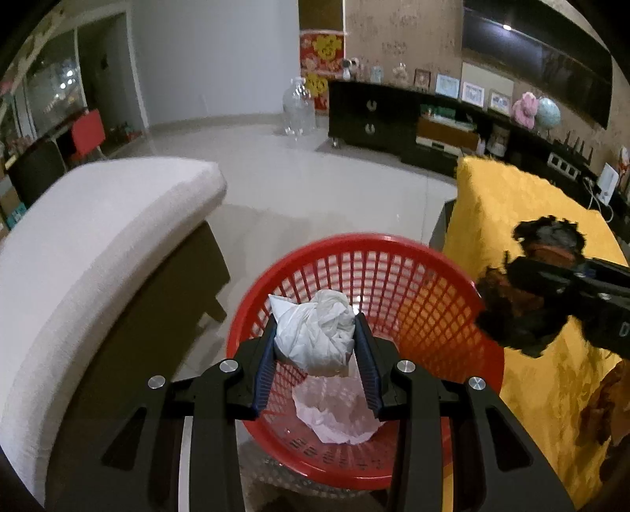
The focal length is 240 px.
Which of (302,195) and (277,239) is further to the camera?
(302,195)

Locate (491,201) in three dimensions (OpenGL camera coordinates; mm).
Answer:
(281, 97, -304)

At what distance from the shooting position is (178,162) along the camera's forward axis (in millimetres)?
342

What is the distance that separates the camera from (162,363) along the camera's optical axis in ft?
1.18

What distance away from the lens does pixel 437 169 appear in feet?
3.85

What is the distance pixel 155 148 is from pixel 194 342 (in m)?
2.18

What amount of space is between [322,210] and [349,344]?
87.2 cm

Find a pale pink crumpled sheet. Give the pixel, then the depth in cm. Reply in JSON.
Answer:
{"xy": [335, 410], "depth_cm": 24.5}

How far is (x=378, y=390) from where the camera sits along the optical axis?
0.07 meters

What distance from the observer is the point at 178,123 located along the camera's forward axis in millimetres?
2169

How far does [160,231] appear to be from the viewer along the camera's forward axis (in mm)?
277

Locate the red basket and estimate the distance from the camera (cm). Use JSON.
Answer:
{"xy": [414, 276], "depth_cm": 22.3}

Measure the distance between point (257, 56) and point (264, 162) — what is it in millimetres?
1127

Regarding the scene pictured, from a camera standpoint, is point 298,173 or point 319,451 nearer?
point 319,451

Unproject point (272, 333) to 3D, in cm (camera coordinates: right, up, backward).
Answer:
(-1.8, -3.1, -10.1)

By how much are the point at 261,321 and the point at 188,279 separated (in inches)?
10.53

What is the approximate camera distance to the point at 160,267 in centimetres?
31.9

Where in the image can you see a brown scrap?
(606, 410)

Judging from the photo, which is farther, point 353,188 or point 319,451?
point 353,188

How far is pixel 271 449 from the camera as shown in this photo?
109 millimetres
